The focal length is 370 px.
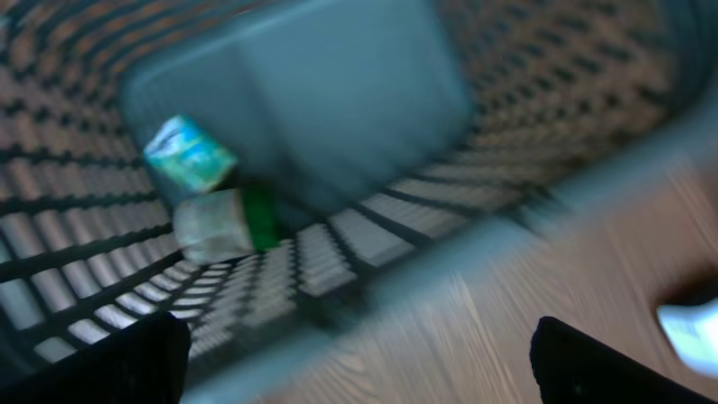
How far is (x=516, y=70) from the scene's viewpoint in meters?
0.34

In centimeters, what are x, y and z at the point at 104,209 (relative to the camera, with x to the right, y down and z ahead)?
(-19.8, 0.5, 27.9)

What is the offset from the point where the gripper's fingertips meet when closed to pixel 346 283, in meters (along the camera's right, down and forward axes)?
(-0.007, 0.008, 0.093)

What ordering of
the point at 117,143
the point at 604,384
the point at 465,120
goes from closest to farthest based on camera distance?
the point at 604,384 → the point at 117,143 → the point at 465,120

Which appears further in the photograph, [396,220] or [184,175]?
[184,175]

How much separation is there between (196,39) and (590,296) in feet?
1.89

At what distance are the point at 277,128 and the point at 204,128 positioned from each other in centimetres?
7.5

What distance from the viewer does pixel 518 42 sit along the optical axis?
32.2cm

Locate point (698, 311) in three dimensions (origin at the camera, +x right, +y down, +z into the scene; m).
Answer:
(0.422, 0.135, 0.452)

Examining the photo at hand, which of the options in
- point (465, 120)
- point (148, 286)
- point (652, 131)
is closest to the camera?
point (652, 131)

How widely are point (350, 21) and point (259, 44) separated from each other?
4.05 inches

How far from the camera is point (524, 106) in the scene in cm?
34.5

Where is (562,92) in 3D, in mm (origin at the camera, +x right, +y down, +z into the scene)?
(166, -91, 299)

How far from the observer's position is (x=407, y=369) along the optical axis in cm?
45.1

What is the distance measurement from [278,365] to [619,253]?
1.699ft

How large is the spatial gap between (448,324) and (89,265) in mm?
381

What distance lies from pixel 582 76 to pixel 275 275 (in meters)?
0.27

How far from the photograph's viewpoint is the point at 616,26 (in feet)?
0.80

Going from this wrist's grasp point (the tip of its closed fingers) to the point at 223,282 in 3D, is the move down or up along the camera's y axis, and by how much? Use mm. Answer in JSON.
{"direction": "down", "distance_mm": 29}

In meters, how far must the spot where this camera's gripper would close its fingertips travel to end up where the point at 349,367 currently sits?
0.38

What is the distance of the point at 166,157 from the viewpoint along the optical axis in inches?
13.89

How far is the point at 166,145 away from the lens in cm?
35.3

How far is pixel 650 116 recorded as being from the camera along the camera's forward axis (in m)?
0.23

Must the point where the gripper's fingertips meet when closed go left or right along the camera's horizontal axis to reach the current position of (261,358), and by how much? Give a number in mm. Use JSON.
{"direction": "left", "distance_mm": 41}

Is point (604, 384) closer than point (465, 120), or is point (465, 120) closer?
point (604, 384)

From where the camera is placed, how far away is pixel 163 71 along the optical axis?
0.38 m

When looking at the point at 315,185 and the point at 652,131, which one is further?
the point at 315,185
